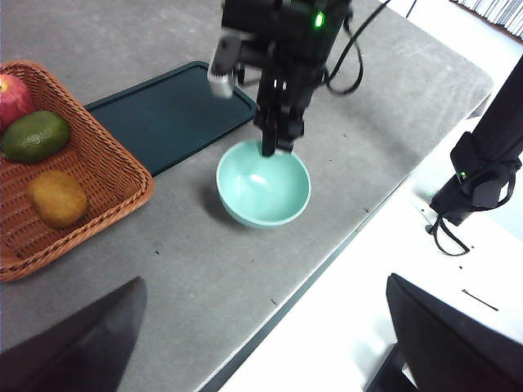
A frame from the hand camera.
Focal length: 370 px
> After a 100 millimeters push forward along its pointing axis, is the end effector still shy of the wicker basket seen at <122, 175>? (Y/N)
Y
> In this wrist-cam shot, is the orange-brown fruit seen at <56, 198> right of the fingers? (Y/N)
N
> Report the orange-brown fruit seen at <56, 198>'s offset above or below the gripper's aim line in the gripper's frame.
down 78 millimeters
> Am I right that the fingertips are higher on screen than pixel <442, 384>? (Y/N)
Y
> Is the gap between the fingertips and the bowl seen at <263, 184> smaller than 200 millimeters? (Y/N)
N
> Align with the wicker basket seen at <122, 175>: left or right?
left
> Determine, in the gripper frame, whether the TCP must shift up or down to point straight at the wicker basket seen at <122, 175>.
down
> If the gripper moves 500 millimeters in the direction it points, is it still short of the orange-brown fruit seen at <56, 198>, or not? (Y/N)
N
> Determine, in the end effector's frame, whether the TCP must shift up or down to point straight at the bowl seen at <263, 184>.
down
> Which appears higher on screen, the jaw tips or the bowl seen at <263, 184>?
the bowl seen at <263, 184>
